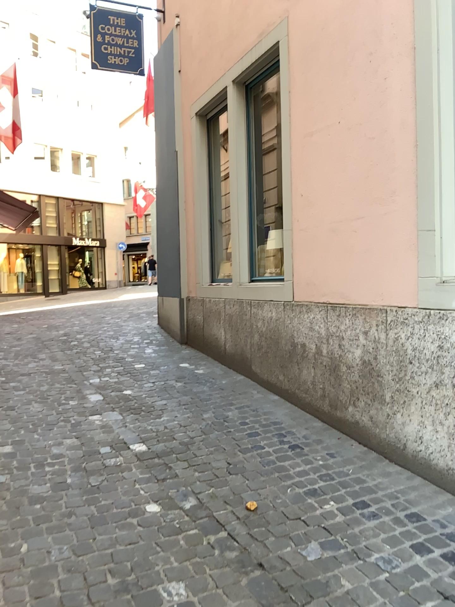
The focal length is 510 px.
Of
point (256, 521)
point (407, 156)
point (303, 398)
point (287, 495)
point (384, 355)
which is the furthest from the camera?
point (303, 398)

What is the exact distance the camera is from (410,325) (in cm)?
302

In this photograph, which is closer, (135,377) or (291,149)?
(291,149)

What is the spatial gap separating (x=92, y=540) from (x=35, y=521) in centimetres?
35

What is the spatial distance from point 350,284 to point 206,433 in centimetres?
146

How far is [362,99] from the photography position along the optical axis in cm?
329

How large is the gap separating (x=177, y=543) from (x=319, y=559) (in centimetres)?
64

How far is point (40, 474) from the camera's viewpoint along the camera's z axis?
9.61ft

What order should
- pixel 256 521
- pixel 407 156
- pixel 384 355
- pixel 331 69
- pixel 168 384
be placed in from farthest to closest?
pixel 168 384 → pixel 331 69 → pixel 384 355 → pixel 407 156 → pixel 256 521

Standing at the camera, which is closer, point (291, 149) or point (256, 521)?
point (256, 521)

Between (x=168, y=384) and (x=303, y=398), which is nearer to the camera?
(x=303, y=398)

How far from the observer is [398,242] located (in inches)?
122

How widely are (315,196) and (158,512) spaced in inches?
98.3

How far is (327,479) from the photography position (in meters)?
2.91

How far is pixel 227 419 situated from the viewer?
385 centimetres

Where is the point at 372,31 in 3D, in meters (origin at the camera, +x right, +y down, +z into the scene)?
(0.90, -1.70, 3.18)

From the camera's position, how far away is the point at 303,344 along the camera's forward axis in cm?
405

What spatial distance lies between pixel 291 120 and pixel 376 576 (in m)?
3.30

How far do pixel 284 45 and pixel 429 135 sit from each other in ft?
6.25

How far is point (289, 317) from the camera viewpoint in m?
4.25

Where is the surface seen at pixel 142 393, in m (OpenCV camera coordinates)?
(-0.76, 0.81, 4.45)

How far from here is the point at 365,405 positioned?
336cm

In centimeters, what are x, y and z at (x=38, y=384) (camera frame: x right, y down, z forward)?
(-173, 75, 459)
